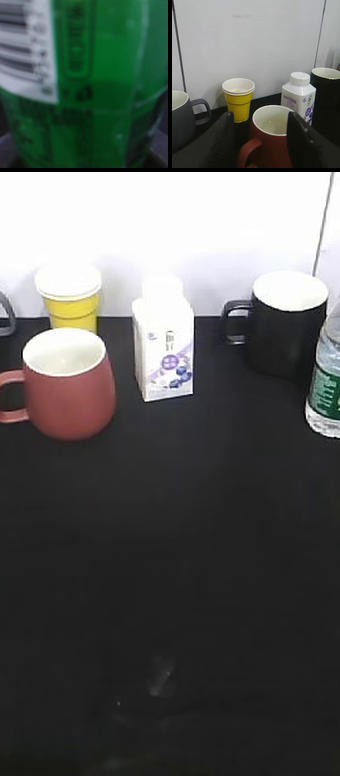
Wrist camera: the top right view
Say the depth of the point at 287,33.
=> 463mm.
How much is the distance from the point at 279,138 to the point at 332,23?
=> 439mm.
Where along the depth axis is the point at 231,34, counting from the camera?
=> 391mm.
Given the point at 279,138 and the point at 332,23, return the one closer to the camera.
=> The point at 279,138.
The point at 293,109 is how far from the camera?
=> 349mm.
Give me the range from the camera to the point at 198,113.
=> 415mm.
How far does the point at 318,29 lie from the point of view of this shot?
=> 509mm.
